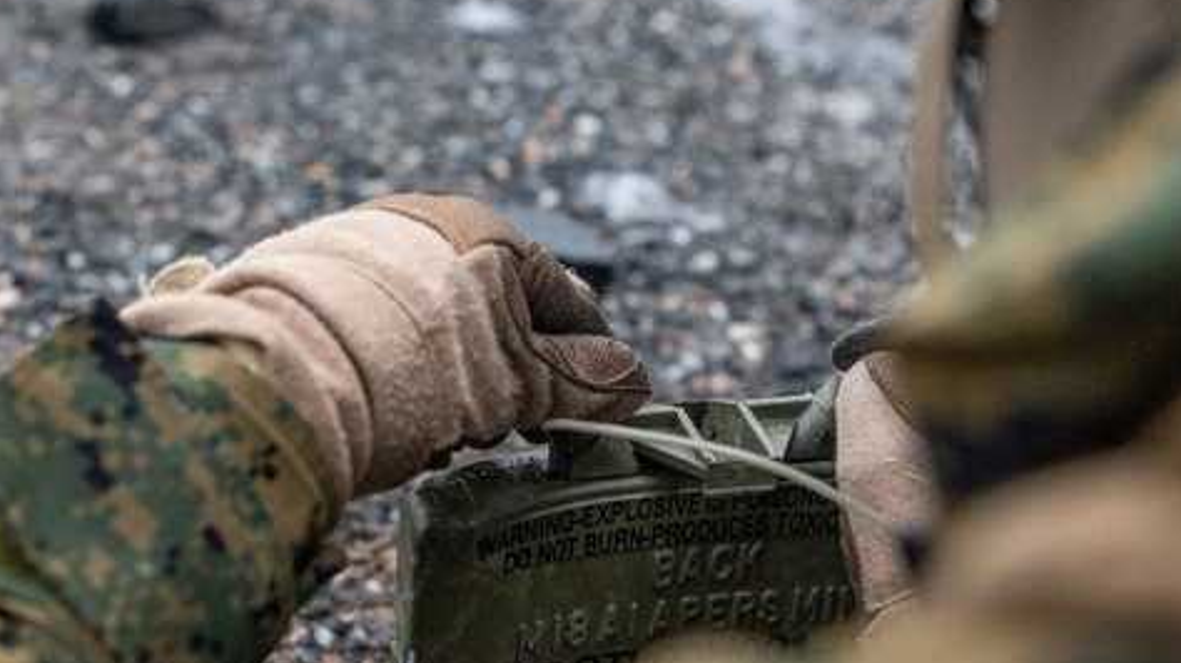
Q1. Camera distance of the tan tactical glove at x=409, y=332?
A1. 72.6 cm.

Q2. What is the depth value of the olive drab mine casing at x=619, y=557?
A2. 82.5 cm.

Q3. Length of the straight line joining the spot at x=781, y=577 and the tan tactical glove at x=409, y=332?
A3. 20.5 cm.

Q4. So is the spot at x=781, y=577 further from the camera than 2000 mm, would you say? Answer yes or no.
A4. No.

